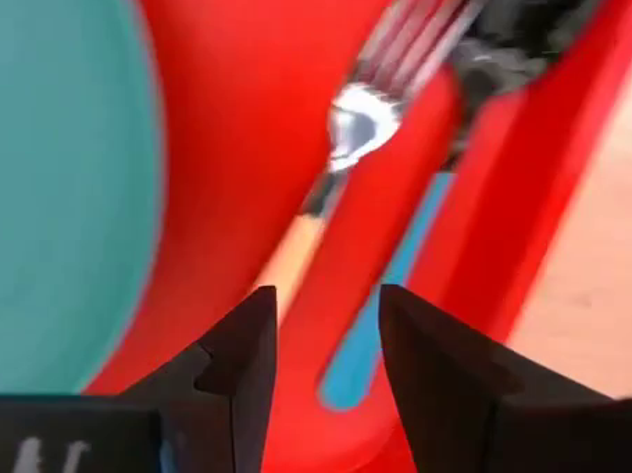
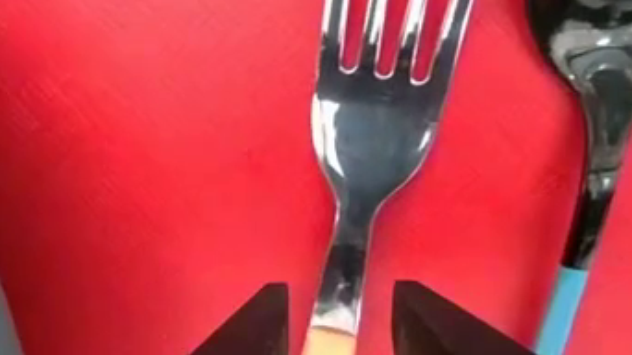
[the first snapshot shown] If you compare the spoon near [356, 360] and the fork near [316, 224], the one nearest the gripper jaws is the fork.
